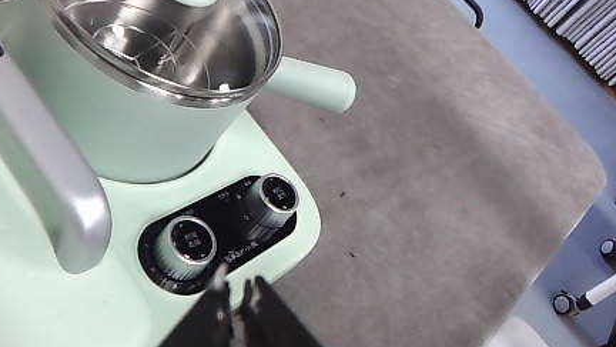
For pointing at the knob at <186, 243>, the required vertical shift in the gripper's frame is down.
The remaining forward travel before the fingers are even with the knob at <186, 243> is 0.23m.
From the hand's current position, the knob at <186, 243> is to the left.
